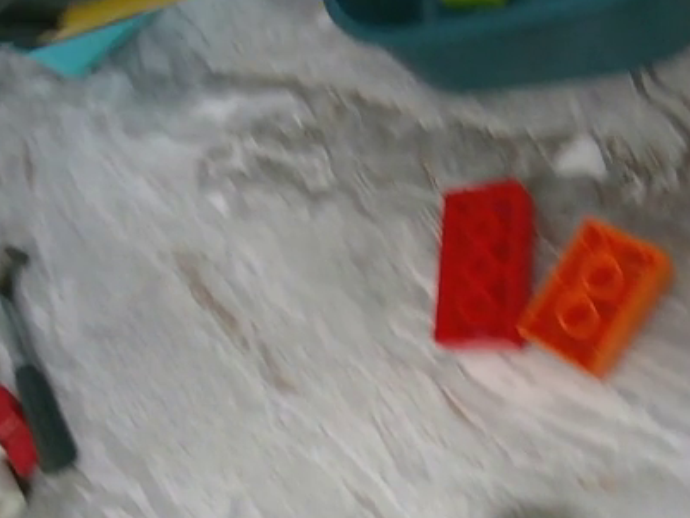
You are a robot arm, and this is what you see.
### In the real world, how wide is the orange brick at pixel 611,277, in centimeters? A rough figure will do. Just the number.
4

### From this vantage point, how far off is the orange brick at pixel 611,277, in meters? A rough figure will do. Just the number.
0.23

